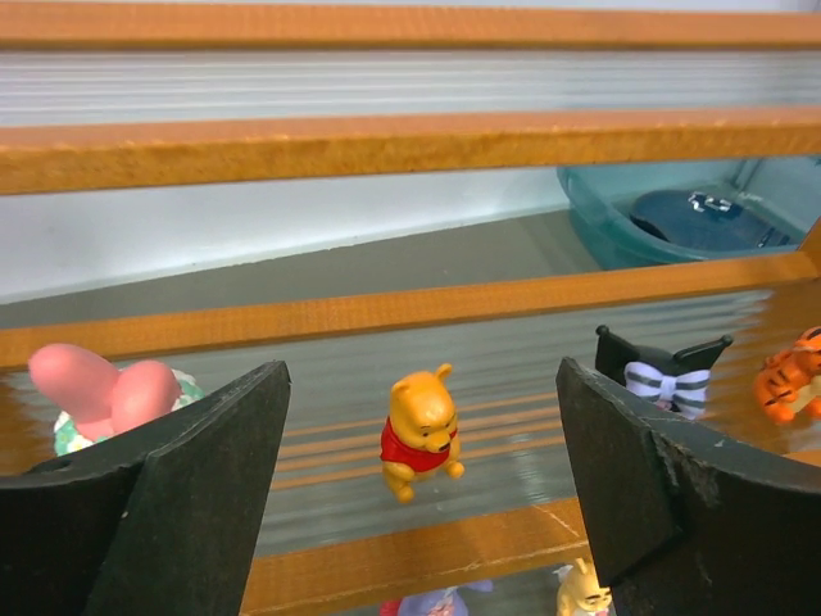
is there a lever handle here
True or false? false
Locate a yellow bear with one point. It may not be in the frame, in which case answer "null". [422, 438]
